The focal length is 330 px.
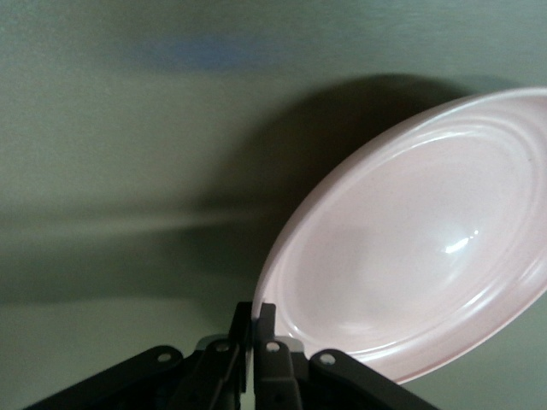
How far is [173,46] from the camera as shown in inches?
4.48

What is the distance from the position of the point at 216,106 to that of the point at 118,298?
11.1 centimetres

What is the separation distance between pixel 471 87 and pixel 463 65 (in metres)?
0.01

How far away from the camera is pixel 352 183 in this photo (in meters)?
0.15

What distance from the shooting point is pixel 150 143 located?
130 mm

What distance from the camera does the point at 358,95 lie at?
140 mm

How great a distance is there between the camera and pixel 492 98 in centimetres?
13.0

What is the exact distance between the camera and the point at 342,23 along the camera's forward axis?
123 mm

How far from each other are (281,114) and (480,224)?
13.5cm

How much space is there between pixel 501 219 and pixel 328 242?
0.354ft

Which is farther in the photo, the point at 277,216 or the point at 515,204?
the point at 515,204

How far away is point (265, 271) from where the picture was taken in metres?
0.14

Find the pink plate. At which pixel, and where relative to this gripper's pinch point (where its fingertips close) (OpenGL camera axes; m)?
(409, 248), offset (0.085, 0.040, -0.021)

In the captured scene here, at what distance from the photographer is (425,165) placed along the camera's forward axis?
15.6 centimetres

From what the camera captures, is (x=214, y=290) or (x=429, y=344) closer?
(x=214, y=290)

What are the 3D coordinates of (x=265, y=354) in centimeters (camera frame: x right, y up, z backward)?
(-0.4, -5.1, -11.6)

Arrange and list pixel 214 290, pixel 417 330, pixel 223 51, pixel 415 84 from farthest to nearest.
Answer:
1. pixel 417 330
2. pixel 214 290
3. pixel 415 84
4. pixel 223 51

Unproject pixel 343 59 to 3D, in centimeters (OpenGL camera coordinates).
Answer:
(2.6, 5.9, -13.0)
